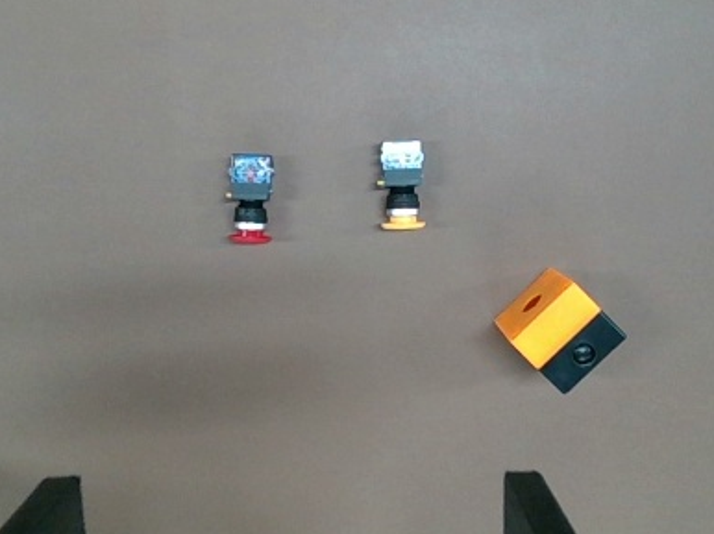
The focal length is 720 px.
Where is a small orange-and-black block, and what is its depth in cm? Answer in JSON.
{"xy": [555, 326], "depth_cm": 58.1}
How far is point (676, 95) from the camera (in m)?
0.63
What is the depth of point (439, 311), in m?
0.66
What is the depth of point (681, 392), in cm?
66.6
